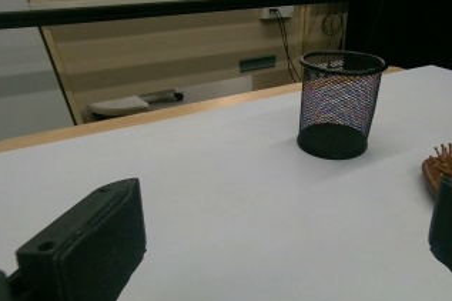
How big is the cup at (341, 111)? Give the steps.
Real span ≈ 12.6 cm
Endpoints: (340, 159), (344, 51)
Span in pixels = √((344 - 340)² + (159 - 51)²) = 108 px
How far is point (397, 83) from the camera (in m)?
0.568
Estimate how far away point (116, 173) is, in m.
0.326
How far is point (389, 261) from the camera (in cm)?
22.1
